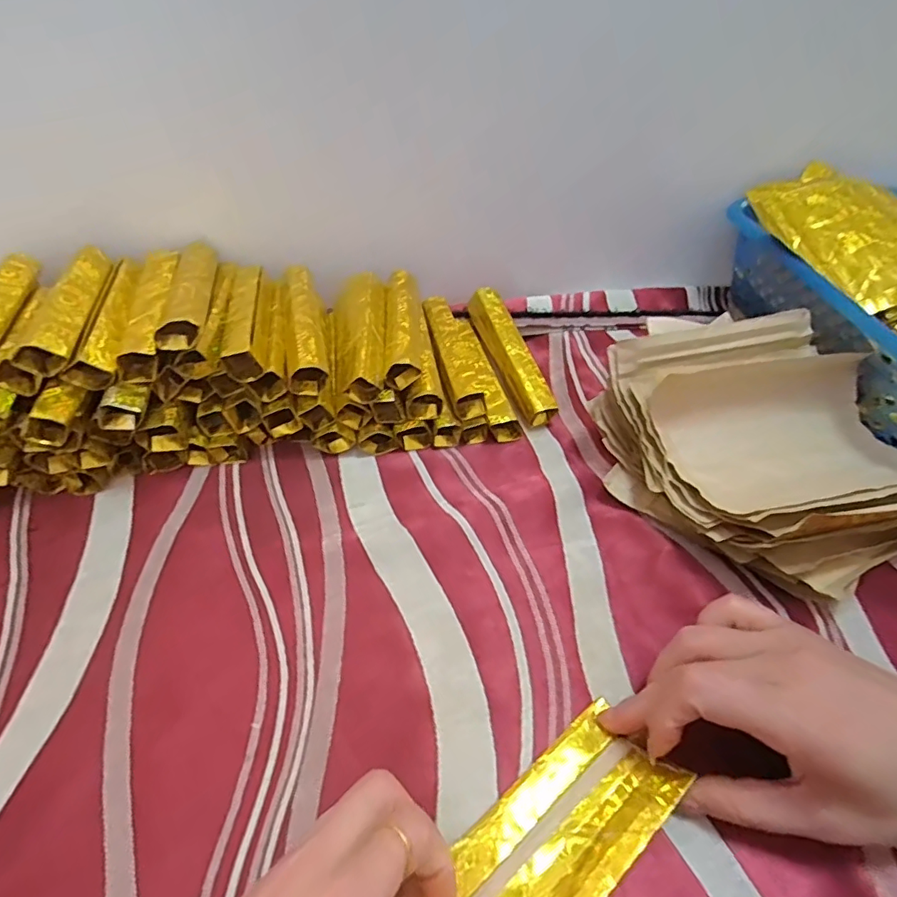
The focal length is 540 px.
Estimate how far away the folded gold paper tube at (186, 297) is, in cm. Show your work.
Edge pixels: (205, 245), (173, 351)
Actual size ≈ 7.5 cm
Size in pixels = √((205 - 173)² + (351 - 245)²) = 111 px
Depth = focal length · actual size / size in pixels = 540 · 7.5 / 111 = 36.5 cm
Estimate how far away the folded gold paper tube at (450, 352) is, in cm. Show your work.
Edge pixels: (439, 297), (472, 420)
Actual size ≈ 9.8 cm
Size in pixels = √((472 - 439)² + (420 - 297)²) = 127 px
Depth = focal length · actual size / size in pixels = 540 · 9.8 / 127 = 41.7 cm
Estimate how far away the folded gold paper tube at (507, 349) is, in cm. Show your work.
Edge pixels: (475, 291), (547, 423)
Actual size ≈ 12.0 cm
Size in pixels = √((547 - 475)² + (423 - 291)²) = 150 px
Depth = focal length · actual size / size in pixels = 540 · 12.0 / 150 = 43.2 cm
